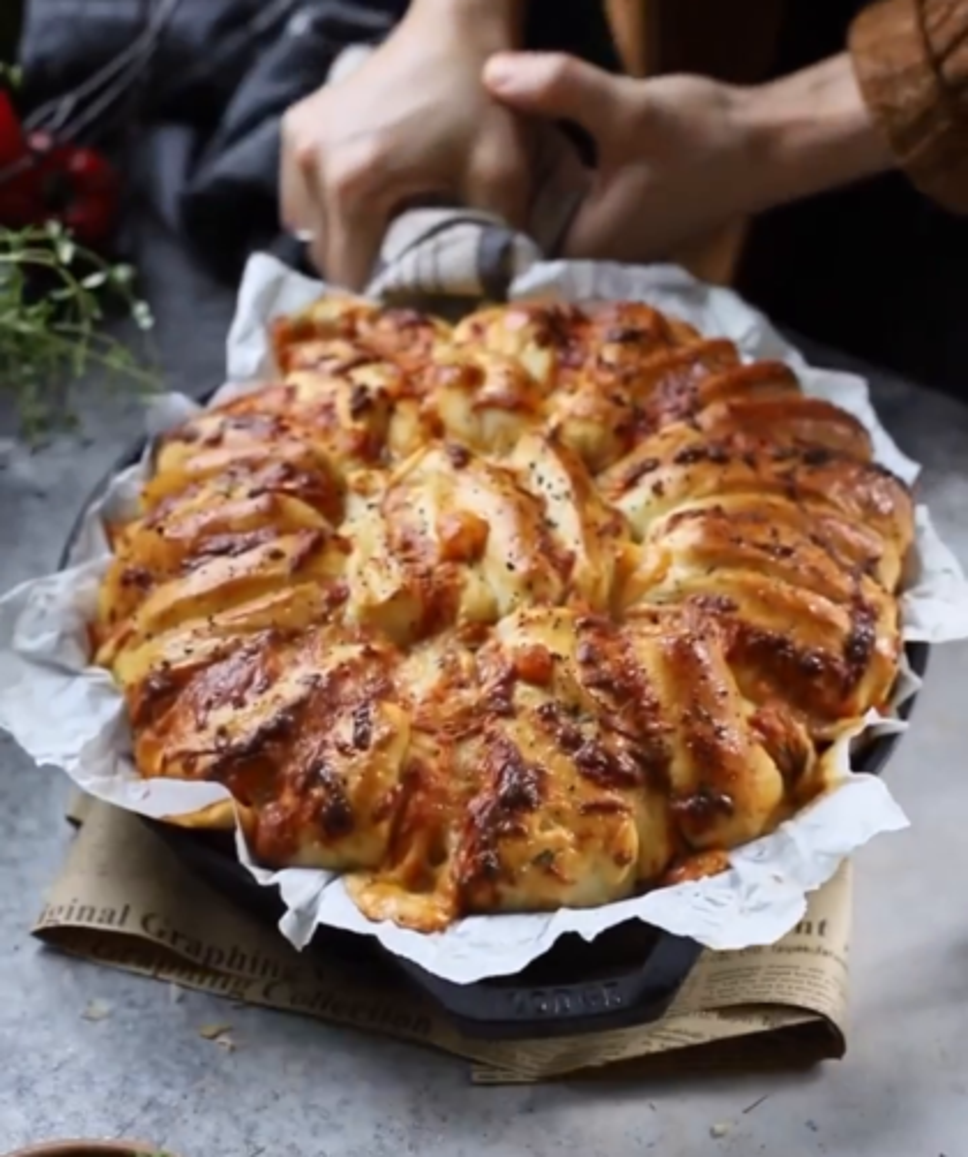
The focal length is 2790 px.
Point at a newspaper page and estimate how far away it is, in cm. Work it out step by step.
Position in the image: (360, 992)
Edge pixels: (42, 916), (844, 1026)
Size in pixels = sqrt((844 - 42)**2 + (1026 - 916)**2) = 810 px
Physical size ~ 25.5 cm
Depth = focal length * physical size / size in pixels = 2790 * 25.5 / 810 = 87.8 cm
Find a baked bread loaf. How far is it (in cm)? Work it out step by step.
Position in the image: (503, 602)
Edge pixels: (95, 630), (897, 575)
Size in pixels = sqrt((897 - 95)**2 + (630 - 575)**2) = 804 px
Physical size ~ 25.8 cm
Depth = focal length * physical size / size in pixels = 2790 * 25.8 / 804 = 89.5 cm
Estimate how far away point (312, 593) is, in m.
0.899
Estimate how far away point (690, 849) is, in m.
0.847
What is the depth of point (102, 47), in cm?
127.2
